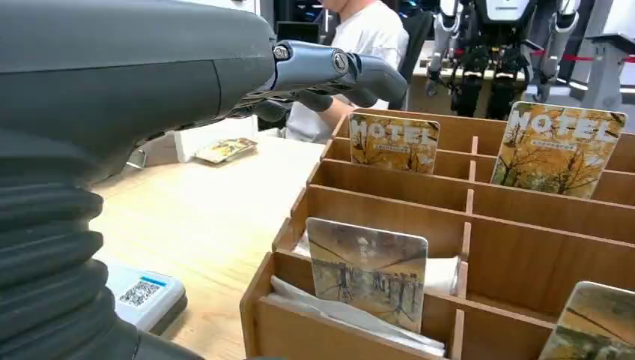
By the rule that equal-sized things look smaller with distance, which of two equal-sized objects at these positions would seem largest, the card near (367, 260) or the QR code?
the card
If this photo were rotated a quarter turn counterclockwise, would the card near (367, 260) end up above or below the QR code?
above
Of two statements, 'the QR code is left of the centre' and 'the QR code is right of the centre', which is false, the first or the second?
the second
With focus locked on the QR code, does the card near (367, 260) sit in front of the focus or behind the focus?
in front of the focus
